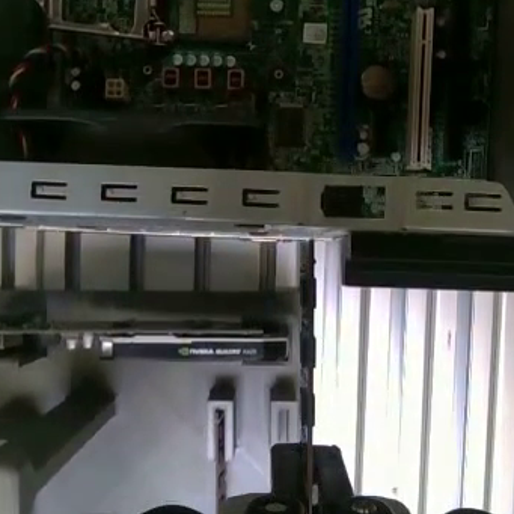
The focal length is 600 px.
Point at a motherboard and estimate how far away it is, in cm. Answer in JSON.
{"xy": [291, 42], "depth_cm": 33.7}
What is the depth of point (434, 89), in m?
0.335
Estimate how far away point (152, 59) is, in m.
0.338
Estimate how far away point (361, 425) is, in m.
0.360
